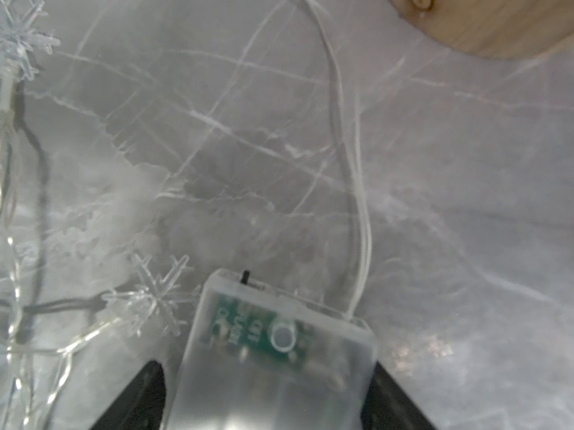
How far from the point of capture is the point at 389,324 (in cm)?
10.0

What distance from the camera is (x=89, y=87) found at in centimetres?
9.7

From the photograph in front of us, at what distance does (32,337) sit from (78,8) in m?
0.111

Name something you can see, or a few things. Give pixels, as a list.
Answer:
- string light (6, 176)

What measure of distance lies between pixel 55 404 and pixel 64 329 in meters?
0.025

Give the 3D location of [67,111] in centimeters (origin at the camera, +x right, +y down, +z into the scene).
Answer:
(-7.8, -3.5, 9.8)

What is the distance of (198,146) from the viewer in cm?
9.8

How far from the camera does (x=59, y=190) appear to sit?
0.323ft

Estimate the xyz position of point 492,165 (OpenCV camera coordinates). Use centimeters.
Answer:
(6.2, -1.4, 9.9)

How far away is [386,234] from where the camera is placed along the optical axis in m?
0.100

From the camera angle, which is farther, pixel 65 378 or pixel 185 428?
pixel 65 378

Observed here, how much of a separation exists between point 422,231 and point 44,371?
0.137m

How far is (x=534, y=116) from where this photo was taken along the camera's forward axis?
9.9cm

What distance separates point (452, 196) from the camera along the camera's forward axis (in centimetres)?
9.9

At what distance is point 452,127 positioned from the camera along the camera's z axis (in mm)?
99

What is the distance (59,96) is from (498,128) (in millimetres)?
146

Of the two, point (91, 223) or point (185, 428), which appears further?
point (91, 223)
